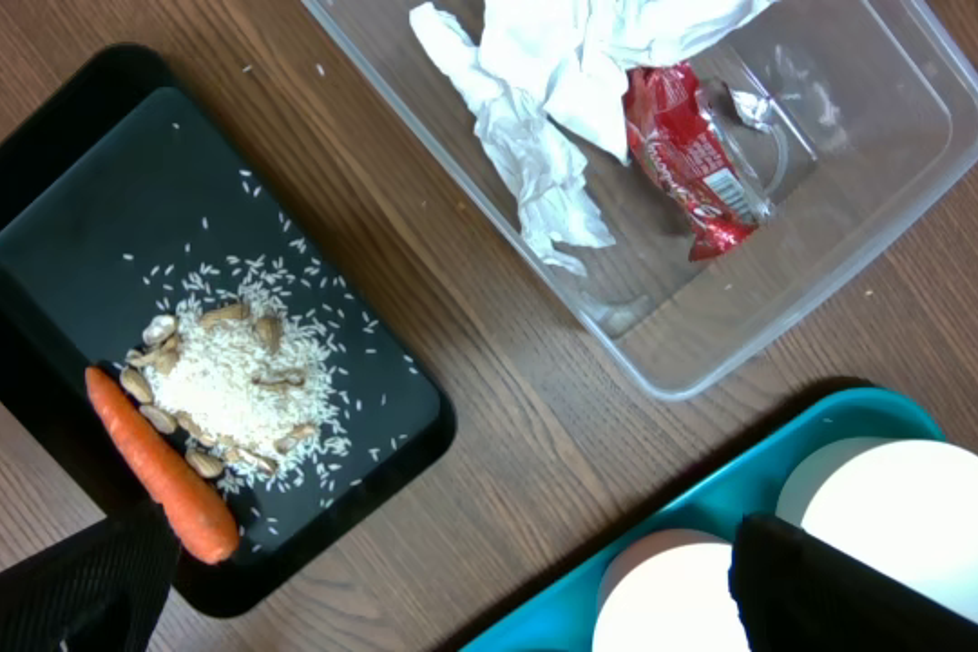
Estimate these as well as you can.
to point at the red wrapper how must the gripper move in left right and up down
No need to be exact. Say it as you would aloud.

Five inches to the right / one inch up

Sideways adjustment for the black tray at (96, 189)? No need to be exact. Say it as you would aloud.

Eight inches to the left

How much does the wrist need to advance for the fingertips to be even with the carrot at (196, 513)? No need to be exact. Say it as you would aloud.

Seven inches

how far do the fingers have to go forward to get to the red wrapper
No need to be exact. Say it as you would aloud.

Ten inches

Is the gripper to the left of the carrot in the image?

No

